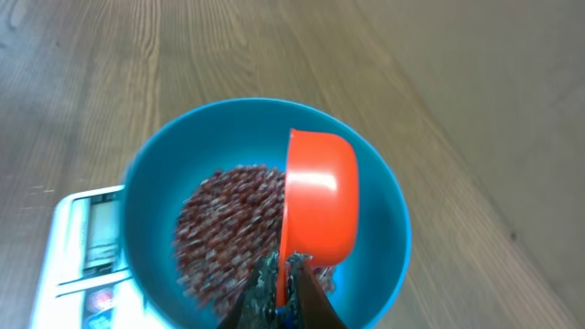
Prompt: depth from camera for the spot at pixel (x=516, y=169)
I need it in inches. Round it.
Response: 13 inches

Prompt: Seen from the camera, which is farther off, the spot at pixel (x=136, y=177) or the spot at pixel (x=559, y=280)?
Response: the spot at pixel (x=559, y=280)

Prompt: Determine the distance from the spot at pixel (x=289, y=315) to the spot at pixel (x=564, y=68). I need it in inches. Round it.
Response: 14 inches

